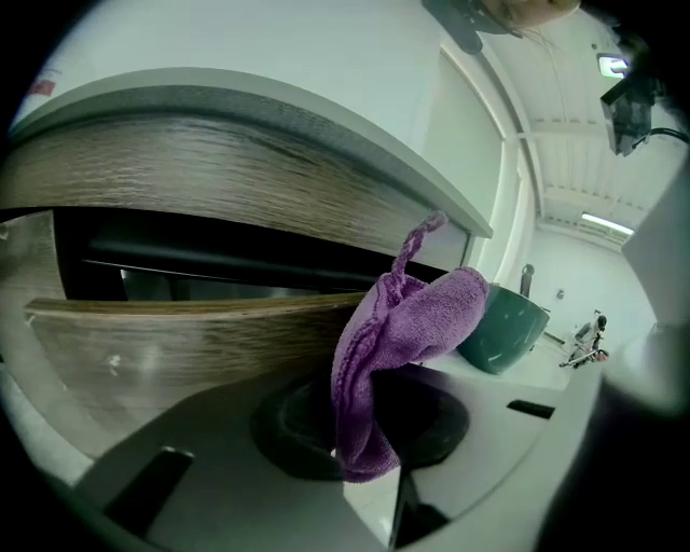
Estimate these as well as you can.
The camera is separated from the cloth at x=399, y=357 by 2.9 inches.
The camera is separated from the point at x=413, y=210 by 5.1 inches.
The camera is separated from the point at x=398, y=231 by 5.1 inches.
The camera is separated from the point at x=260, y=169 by 2.7 inches.
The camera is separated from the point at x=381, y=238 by 4.6 inches.
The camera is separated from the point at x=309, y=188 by 3.3 inches.
